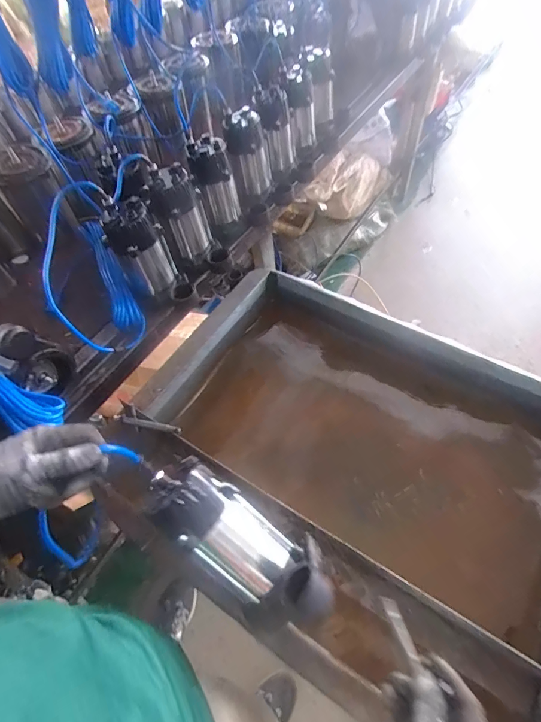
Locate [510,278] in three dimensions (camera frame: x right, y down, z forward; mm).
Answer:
(1054, -362, 1729)

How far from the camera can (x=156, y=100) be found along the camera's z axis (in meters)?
0.958

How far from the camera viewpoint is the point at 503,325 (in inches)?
64.56

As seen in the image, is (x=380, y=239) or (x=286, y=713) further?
(x=380, y=239)

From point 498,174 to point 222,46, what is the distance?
1.680 meters

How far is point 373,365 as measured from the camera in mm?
844

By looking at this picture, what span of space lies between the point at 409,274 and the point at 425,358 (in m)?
1.169

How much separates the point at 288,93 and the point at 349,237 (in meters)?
0.865

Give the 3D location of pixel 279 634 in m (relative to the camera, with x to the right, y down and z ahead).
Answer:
(0.011, 0.356, 0.512)

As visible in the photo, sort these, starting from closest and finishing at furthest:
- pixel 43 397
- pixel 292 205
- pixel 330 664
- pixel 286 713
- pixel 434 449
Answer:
1. pixel 330 664
2. pixel 43 397
3. pixel 434 449
4. pixel 286 713
5. pixel 292 205

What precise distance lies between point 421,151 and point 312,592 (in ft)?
7.730

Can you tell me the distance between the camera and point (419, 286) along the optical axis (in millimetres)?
1790

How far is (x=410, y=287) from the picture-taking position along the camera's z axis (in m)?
1.795

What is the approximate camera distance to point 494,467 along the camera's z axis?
0.743 metres

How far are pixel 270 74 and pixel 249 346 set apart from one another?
2.525 ft

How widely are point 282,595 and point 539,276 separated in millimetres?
1827

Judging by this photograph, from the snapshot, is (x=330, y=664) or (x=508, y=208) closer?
(x=330, y=664)

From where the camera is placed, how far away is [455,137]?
2229mm

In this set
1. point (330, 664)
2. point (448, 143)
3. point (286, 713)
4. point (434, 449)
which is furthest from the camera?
point (448, 143)

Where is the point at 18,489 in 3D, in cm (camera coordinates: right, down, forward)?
(-23.5, 12.0, 36.7)

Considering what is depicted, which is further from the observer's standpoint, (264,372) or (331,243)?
(331,243)

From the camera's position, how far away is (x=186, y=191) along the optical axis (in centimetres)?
75.9

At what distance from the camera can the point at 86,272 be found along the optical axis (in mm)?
899
